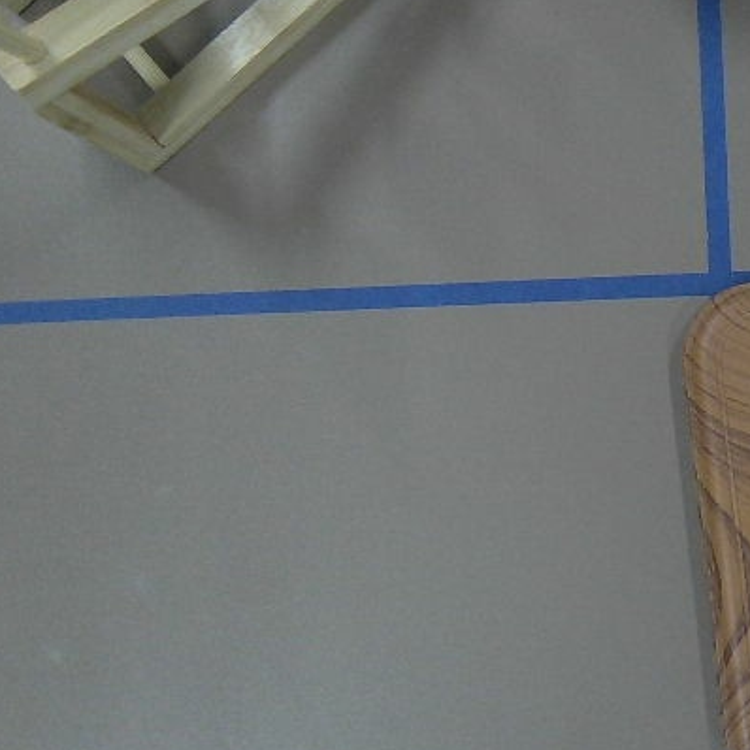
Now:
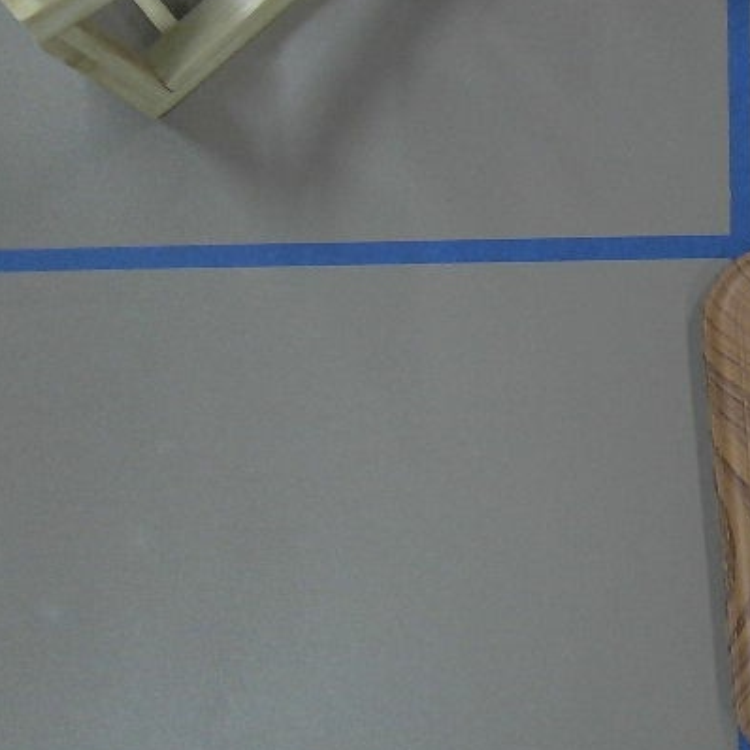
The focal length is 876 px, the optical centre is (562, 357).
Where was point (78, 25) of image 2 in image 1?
[72, 90]
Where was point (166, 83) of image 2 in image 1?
[159, 140]
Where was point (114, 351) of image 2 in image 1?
[112, 399]
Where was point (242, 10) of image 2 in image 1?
[231, 67]
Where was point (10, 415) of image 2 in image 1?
[12, 463]
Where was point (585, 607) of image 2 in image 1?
[575, 641]
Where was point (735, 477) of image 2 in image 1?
[719, 510]
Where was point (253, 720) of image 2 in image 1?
out of view
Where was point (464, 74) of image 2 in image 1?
[447, 123]
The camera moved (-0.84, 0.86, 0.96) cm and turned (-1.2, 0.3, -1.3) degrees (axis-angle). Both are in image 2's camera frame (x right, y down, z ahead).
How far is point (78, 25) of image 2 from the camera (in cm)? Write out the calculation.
Same point in image 1: (72, 90)
Lens distortion: small
With the camera's turn undone = (72, 90) rotated by (1.2, -0.3, 1.3) degrees = (69, 58)
Disparity in y = 58 - 25 = 33 px
Pixels from centre = 58 - 357 = -299 px
Depth = (focal length * move down - pixels from centre * move ahead) / disparity = (876 * 0.86 - (-299) * 0.96) / 33 = (753.36 - (-287.04)) / 33 = 1040.4 / 33 = 31.5 cm
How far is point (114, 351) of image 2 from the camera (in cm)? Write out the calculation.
Same point in image 1: (112, 399)
Lens distortion: small
With the camera's turn undone = (112, 399) rotated by (1.2, -0.3, 1.3) degrees = (106, 370)
Disparity in y = 370 - 351 = 19 px
Pixels from centre = 370 - 357 = 13 px
Depth = (focal length * move down - pixels from centre * move ahead) / disparity = (876 * 0.86 - 13 * 0.96) / 19 = (753.36 - 12.48) / 19 = 740.88 / 19 = 39.0 cm
